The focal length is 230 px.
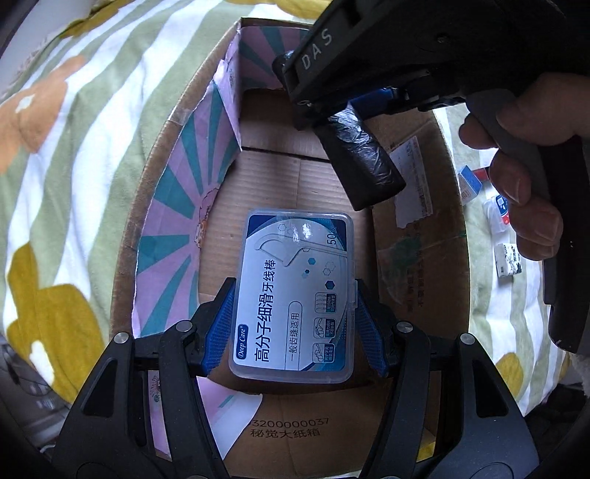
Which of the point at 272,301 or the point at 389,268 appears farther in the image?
the point at 389,268

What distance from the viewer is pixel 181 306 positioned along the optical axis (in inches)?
4.80

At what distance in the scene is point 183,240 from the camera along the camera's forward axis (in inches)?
5.18

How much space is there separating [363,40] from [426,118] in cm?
13.4

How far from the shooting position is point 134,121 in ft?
0.63

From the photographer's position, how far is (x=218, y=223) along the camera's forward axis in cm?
18.4

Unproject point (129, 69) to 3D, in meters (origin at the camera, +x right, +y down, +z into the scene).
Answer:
(-0.236, -0.224, 0.200)

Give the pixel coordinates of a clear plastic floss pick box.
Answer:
[293,290]

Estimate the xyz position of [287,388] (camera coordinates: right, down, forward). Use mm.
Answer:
(-6, 130, 149)

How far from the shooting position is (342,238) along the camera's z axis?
0.363 ft

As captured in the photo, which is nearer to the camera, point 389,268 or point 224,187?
point 389,268

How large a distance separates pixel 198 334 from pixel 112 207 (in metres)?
0.18

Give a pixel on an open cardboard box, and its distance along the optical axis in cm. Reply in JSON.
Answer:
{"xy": [420, 236], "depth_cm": 13.8}

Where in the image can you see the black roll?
(363,163)

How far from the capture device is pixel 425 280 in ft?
0.42

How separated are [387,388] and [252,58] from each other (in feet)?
1.06

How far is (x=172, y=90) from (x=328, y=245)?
0.25 metres

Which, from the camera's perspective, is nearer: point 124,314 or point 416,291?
point 124,314

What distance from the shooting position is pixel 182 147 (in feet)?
0.37

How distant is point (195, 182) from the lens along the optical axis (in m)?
0.14
